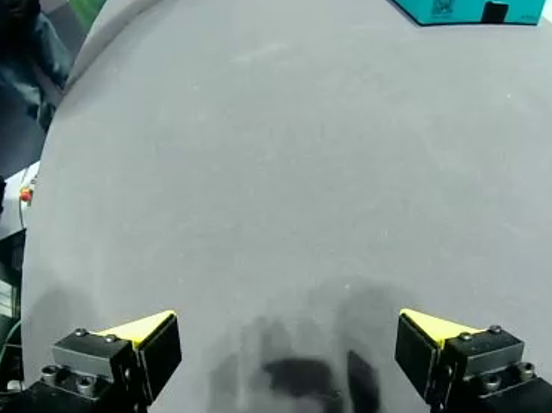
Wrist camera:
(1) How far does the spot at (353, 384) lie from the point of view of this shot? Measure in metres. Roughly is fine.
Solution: 0.20 m.
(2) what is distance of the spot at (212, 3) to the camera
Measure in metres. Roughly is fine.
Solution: 0.50 m.
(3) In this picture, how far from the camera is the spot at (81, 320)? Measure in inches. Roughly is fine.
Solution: 10 in.
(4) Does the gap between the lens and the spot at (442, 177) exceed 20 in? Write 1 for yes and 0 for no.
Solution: 0
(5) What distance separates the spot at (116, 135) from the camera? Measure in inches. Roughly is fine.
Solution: 14 in.
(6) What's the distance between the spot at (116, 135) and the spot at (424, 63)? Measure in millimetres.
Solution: 406 mm.
